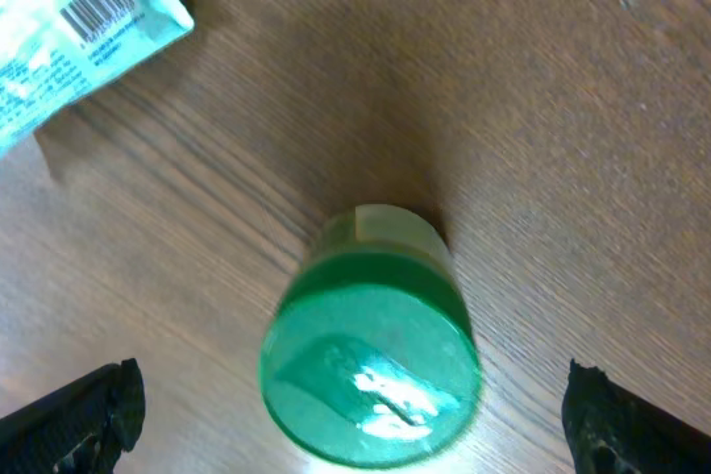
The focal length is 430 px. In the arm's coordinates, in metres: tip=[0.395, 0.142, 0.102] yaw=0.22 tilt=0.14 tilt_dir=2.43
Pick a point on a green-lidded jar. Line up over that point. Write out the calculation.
Green-lidded jar: pixel (369, 364)
Where the gripper would land: (348, 333)
Error right in the picture ≈ 0.006 m
Error up in the picture ≈ -0.010 m
Picture right, in the arm's axes = (cos(yaw), sin(yaw)) = (cos(0.22), sin(0.22)) = (0.976, 0.218)
Picture up, in the arm's axes = (-sin(yaw), cos(yaw)) = (-0.218, 0.976)
Move = error right × picture right + error up × picture up = 0.006 × (0.976, 0.218) + (-0.010) × (-0.218, 0.976) = (0.008, -0.008) m
Goal = tip + move = (0.395, 0.142) + (0.008, -0.008) = (0.403, 0.134) m
Distance to move = √(0.008² + (-0.008)²) = 0.011 m
Lined up before moving (within 0.02 m)? 0.011 < 0.02, so yes
